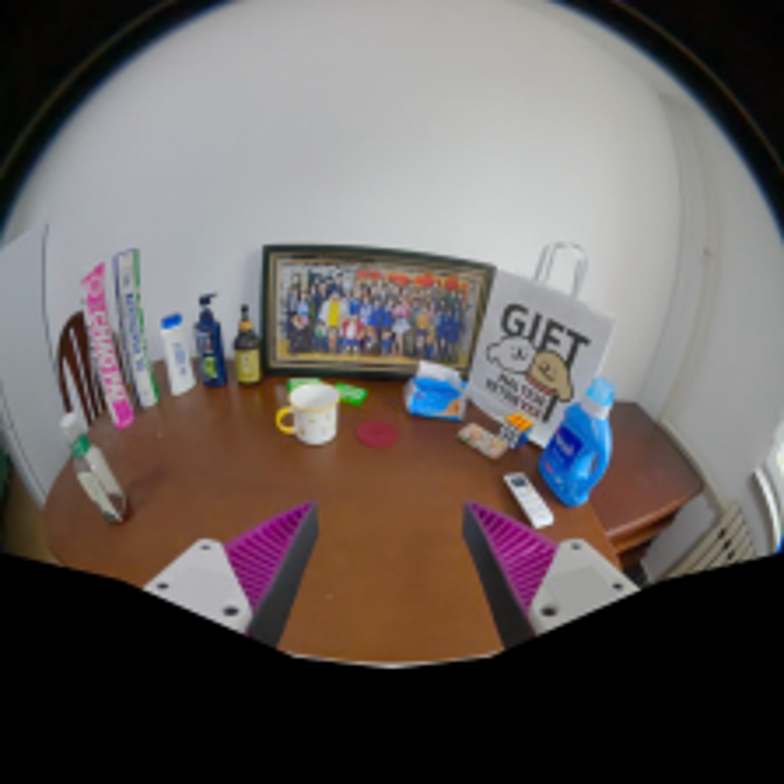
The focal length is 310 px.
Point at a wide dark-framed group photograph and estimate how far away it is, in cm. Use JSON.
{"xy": [323, 309], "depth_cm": 74.3}
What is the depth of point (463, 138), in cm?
58.7
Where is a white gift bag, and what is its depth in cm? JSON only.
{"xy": [540, 348], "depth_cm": 59.7}
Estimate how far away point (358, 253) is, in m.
0.687
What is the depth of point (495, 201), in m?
0.691
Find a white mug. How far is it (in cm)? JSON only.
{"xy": [316, 411], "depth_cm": 53.0}
